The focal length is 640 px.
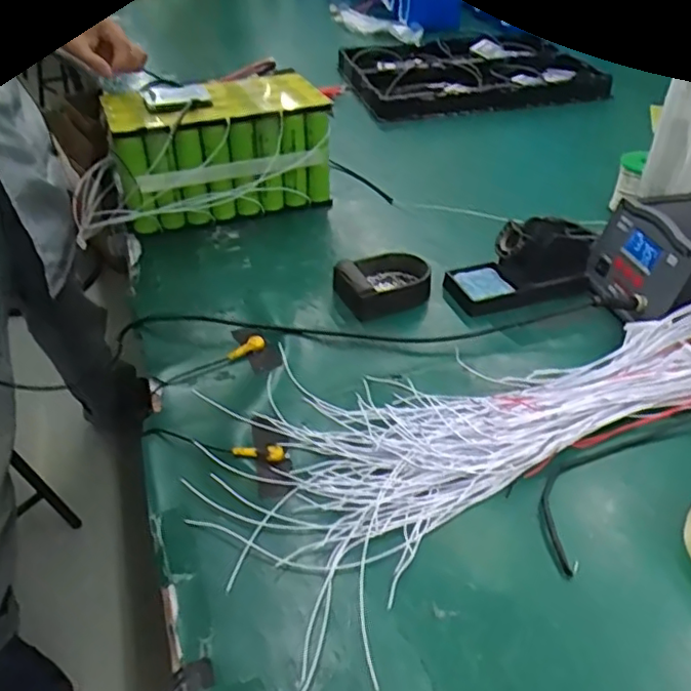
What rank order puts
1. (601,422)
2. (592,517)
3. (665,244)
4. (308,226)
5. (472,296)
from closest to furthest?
1. (592,517)
2. (601,422)
3. (665,244)
4. (472,296)
5. (308,226)

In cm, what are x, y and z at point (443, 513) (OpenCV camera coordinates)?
(7.5, 12.9, 48.9)

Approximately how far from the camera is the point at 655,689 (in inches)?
15.66

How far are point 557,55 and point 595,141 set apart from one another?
229mm

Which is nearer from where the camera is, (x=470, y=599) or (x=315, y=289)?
(x=470, y=599)

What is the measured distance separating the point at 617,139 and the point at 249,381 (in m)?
0.994

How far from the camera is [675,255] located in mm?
602

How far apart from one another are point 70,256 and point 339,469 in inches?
30.61

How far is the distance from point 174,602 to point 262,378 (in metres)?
0.234

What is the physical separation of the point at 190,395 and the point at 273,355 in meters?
0.095

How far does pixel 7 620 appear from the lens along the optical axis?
1.032 m

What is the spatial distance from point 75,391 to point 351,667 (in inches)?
41.85

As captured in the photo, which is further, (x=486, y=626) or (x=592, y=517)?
(x=592, y=517)

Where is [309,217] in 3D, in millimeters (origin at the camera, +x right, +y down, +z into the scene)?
(-51, -178, 887)

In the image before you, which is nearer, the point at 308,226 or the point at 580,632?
the point at 580,632

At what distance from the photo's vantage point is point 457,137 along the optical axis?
112.5 centimetres

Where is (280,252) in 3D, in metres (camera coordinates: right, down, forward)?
(-0.084, -0.120, 0.819)

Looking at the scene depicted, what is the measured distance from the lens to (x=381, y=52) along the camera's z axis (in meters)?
1.364

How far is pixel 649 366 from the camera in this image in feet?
1.917

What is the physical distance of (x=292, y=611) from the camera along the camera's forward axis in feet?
1.408

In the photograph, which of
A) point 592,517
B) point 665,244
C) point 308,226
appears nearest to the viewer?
point 592,517

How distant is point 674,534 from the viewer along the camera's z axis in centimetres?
47.8

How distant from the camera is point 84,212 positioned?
92.7 cm
